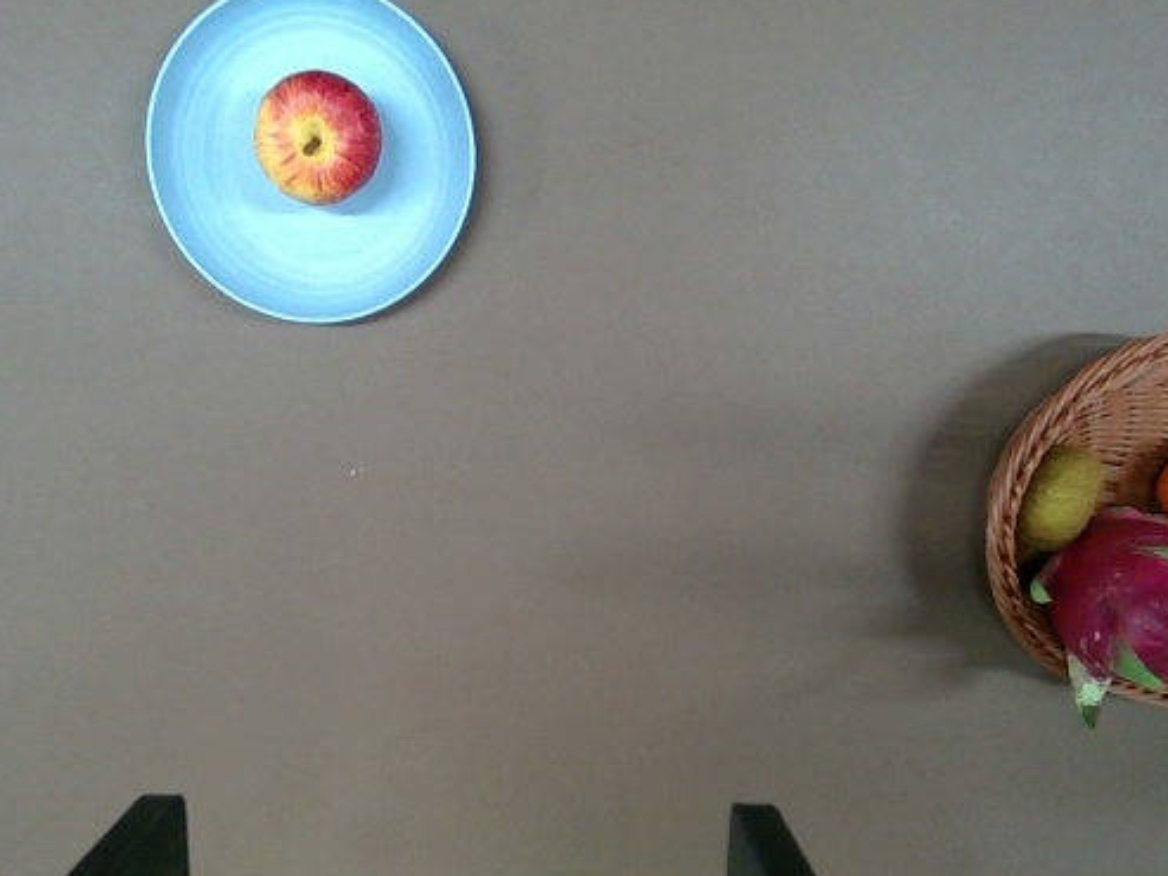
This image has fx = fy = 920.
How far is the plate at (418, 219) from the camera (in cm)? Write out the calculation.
Real span ≈ 19.7 cm
Edges: (145, 149), (472, 149)
Apparent span = 472 − 145 = 327 px
Distance = focal length × real span ÷ apparent span = 920 × 19.7 ÷ 327 = 55.4 cm
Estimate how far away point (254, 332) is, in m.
0.598
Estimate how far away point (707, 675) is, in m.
0.667
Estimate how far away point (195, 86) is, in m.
0.549
